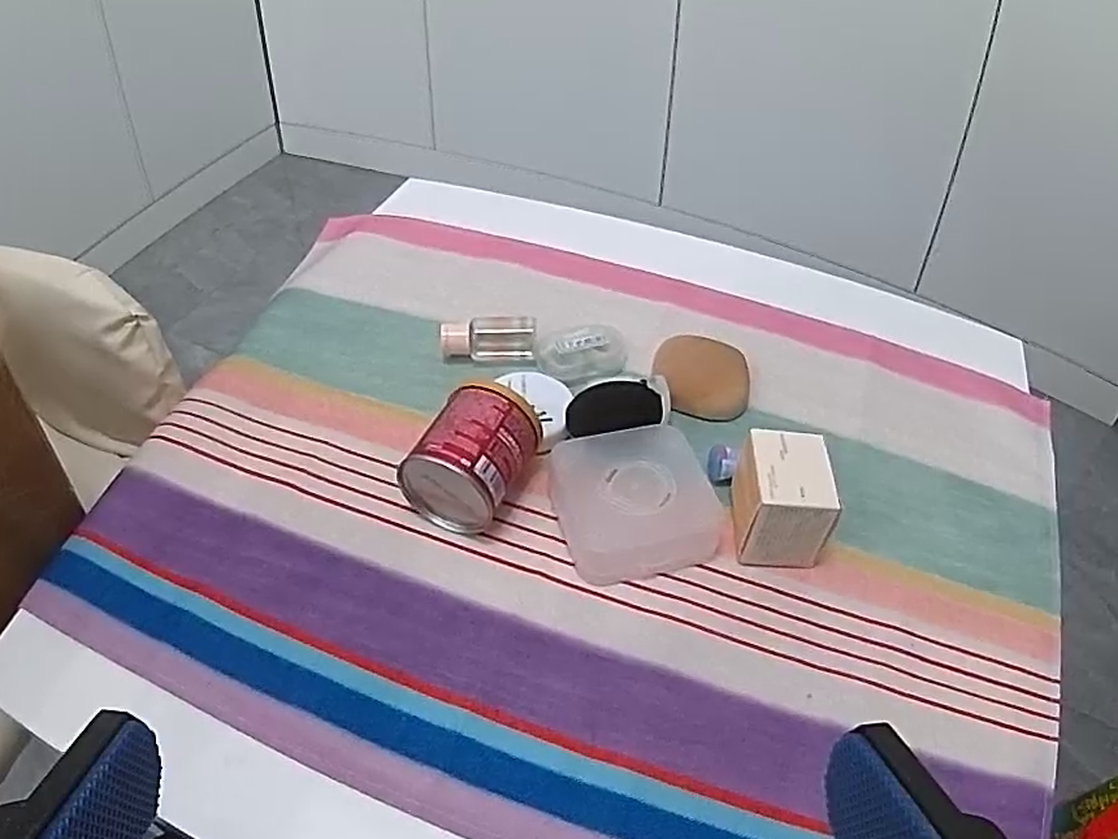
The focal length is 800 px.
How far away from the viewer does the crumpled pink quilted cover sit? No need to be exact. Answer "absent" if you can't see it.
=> absent
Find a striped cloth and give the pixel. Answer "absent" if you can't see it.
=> [484, 638]
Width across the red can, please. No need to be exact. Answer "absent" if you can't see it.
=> 6 centimetres.
